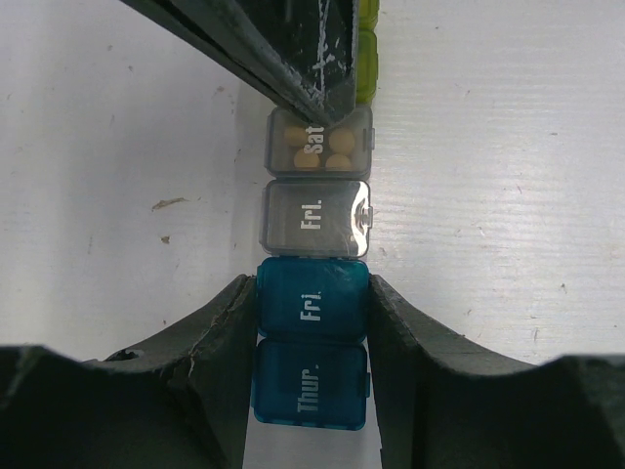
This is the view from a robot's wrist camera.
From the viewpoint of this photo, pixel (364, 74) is 14 centimeters away.
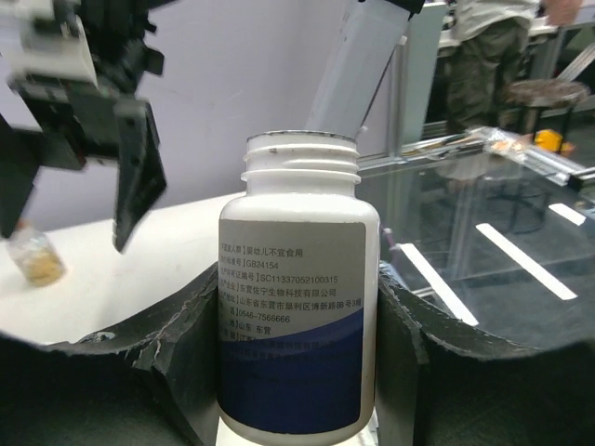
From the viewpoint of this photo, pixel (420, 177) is 72 centimeters away.
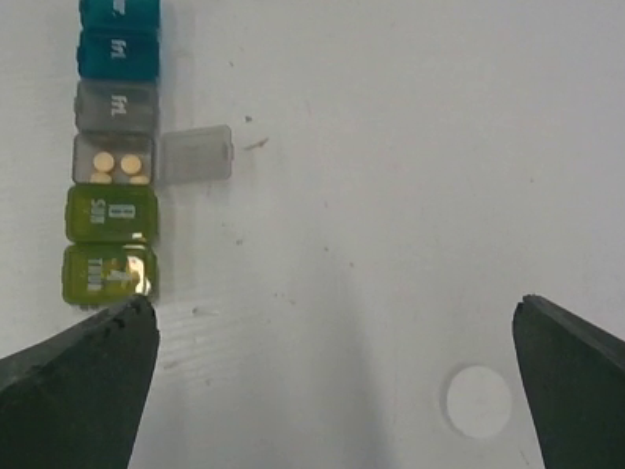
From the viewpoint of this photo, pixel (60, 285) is 31 centimeters away.
